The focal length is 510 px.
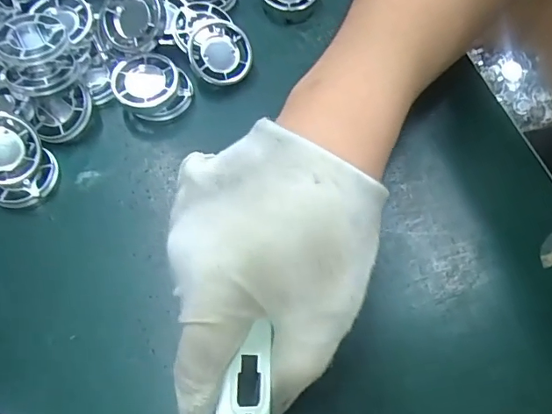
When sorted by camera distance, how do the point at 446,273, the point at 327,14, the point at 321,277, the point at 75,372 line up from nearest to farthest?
the point at 321,277 → the point at 75,372 → the point at 446,273 → the point at 327,14

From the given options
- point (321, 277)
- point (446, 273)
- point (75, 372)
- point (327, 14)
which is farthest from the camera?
point (327, 14)

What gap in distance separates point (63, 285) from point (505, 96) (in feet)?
4.034

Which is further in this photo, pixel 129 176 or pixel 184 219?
pixel 129 176

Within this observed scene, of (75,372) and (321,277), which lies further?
(75,372)

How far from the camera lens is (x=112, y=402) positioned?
23.5 centimetres

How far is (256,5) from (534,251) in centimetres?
23.4

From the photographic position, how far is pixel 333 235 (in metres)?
0.198

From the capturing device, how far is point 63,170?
28.9 cm

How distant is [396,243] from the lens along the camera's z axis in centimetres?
27.2

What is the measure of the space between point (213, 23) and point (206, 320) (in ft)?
0.648

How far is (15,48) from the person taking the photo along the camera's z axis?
278mm

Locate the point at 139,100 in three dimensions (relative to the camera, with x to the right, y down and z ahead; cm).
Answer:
(-7.8, -6.1, 29.4)

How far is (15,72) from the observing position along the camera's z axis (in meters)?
0.276

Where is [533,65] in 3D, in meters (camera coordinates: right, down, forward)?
(0.605, -0.334, 1.202)

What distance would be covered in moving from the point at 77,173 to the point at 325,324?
0.171 meters

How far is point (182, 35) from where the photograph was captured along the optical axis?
0.314m

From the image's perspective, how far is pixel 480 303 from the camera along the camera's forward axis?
0.848 ft

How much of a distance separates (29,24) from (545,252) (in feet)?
1.017

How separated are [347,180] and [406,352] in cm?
10.6

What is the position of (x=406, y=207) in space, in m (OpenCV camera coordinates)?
(0.072, 0.000, 0.281)

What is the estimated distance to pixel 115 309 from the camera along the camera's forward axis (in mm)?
258
